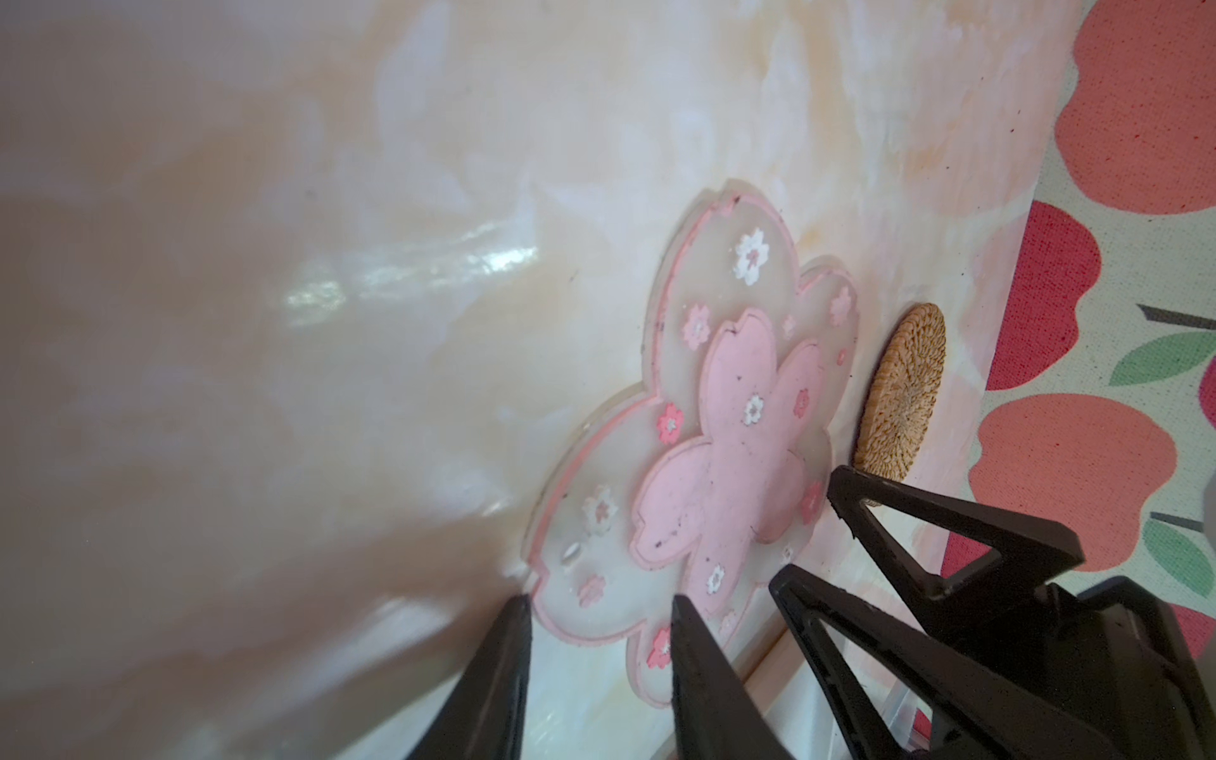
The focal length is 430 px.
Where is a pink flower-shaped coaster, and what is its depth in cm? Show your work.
Pixel: (681, 500)
Edge pixels: (611, 641), (802, 272)
Span in pixels = sqrt((802 - 611)**2 + (641 - 272)**2) = 416 px
Physical span ~ 12.1 cm
Depth = focal length * physical span / span in pixels = 430 * 12.1 / 416 = 12.5 cm
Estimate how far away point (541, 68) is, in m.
0.071
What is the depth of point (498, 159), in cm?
7.0
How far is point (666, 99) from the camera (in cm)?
8.9
